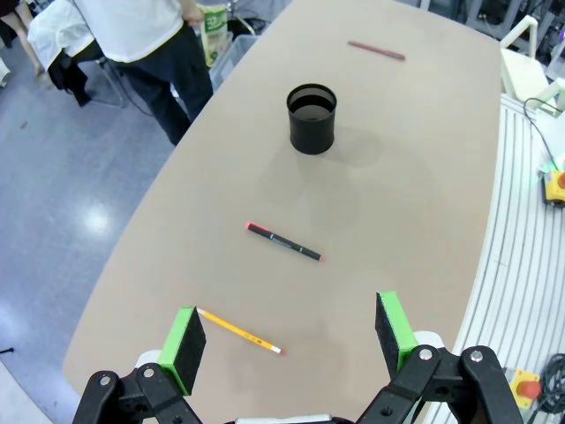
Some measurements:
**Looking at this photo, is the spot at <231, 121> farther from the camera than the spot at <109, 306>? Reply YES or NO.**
YES

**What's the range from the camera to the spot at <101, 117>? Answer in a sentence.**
The distance from the camera to the spot at <101, 117> comes out to 1.921 m.

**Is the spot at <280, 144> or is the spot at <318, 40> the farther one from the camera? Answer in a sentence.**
In this photo, of the spot at <280, 144> and the spot at <318, 40>, the more distant one is the spot at <318, 40>.

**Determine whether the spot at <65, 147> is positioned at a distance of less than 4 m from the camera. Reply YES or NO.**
YES

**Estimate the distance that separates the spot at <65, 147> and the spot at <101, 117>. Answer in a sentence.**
The spot at <101, 117> lies at a distance from the spot at <65, 147> of about 0.348 m.

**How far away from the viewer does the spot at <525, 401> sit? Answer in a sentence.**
In camera coordinates, the spot at <525, 401> has a depth of 0.434 m.

